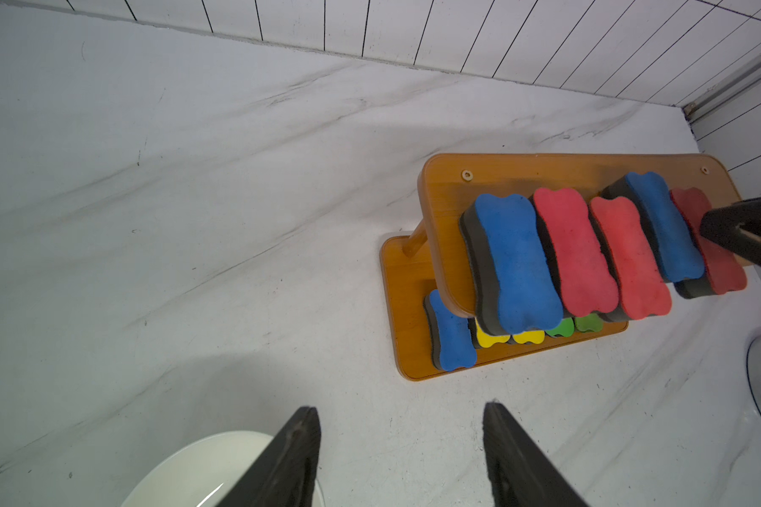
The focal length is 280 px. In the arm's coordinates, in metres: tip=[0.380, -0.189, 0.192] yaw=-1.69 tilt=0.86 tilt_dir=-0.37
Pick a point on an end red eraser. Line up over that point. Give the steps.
End red eraser: pixel (721, 271)
Spot straight below the gripper: (339, 385)
Offset right in the picture ~ 0.212 m
Offset up in the picture ~ 0.066 m
Picture right, in the arm's axes = (cos(yaw), sin(yaw)) = (cos(-1.69), sin(-1.69)) = (-0.119, -0.993)
Picture up, in the arm's axes = (-sin(yaw), cos(yaw)) = (0.993, -0.119)
Move = offset right * picture right + offset up * picture up = 0.212 * (-0.119, -0.993) + 0.066 * (0.993, -0.119) = (0.040, -0.218) m
Target = tip + move = (0.380, -0.189) + (0.040, -0.218) = (0.420, -0.407) m
Length of the move = sqrt(0.040**2 + (-0.218)**2) = 0.222 m
Lined up already (within 0.02 m)? 0.222 >= 0.02, so no
